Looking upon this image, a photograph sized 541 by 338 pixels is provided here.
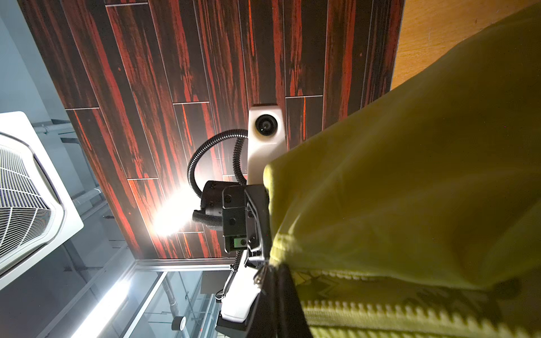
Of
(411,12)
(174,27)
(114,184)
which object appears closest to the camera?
(411,12)

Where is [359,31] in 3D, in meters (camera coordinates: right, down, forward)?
(0.219, -0.335, 0.495)

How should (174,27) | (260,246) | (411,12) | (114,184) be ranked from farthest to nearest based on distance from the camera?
(114,184), (174,27), (411,12), (260,246)

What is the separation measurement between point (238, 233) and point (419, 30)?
486 millimetres

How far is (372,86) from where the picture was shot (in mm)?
546

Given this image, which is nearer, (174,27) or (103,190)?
(174,27)

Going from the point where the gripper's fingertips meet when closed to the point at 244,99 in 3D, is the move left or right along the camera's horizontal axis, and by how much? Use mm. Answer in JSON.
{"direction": "left", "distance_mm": 93}

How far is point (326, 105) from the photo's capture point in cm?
56.7

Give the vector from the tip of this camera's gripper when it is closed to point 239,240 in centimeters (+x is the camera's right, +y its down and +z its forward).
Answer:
(-3.8, 2.2, 10.4)

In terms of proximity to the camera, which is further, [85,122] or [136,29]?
[85,122]

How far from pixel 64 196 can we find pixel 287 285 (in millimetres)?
2348

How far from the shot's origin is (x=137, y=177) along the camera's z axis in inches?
26.09

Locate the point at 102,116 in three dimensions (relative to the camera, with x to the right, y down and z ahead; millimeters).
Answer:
(-538, -147, 583)

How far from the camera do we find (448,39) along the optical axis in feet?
1.015

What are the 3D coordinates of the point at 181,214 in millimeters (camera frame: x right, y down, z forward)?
(-362, 169, 720)

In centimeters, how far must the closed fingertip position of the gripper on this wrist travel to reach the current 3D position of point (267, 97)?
52.5

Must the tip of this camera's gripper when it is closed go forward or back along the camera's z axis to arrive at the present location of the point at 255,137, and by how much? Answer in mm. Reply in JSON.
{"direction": "forward", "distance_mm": 96}

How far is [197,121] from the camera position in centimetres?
58.5

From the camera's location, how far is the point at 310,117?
58.1 centimetres

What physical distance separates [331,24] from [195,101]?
42.5 centimetres

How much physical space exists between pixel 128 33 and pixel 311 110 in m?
0.533

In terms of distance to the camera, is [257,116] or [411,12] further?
[411,12]

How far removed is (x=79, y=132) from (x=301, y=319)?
33.53 inches

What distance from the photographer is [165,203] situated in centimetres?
70.2

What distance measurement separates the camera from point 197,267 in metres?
0.789

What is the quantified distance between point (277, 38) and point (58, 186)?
6.963ft

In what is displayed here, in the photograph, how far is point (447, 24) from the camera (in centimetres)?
31.0
